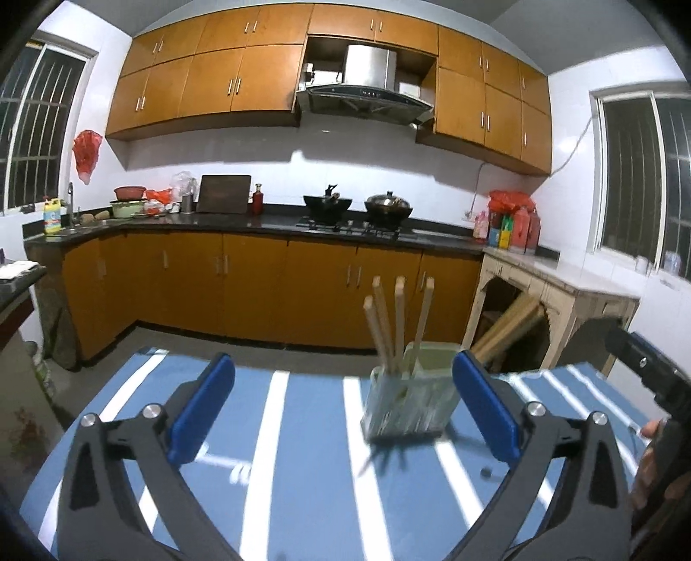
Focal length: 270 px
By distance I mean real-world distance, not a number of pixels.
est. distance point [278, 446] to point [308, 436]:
0.05 metres
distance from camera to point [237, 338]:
1.60 metres
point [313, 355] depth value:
1.62 metres
